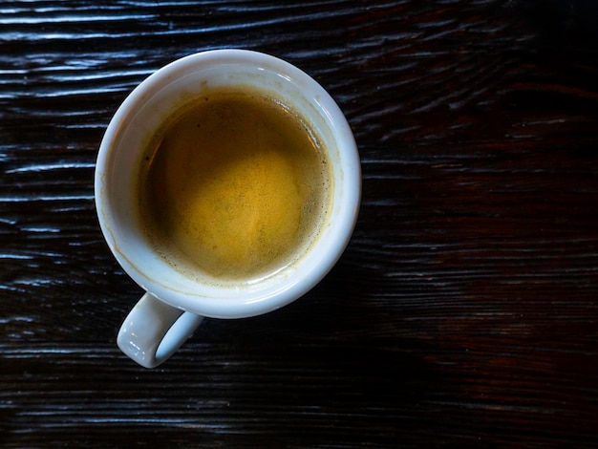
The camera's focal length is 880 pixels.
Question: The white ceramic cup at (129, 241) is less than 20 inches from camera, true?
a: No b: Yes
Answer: b

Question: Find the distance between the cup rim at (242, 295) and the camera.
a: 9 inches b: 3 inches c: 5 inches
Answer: a

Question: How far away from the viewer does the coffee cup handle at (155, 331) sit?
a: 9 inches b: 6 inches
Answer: a

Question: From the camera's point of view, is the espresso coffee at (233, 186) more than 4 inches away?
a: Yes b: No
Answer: a

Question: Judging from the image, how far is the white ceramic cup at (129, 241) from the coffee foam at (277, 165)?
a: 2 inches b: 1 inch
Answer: a

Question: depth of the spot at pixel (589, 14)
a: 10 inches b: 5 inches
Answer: a

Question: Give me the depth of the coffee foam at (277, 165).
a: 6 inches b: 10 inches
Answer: b

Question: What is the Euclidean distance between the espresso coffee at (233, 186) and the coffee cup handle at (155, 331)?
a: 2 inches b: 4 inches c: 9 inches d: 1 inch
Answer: a

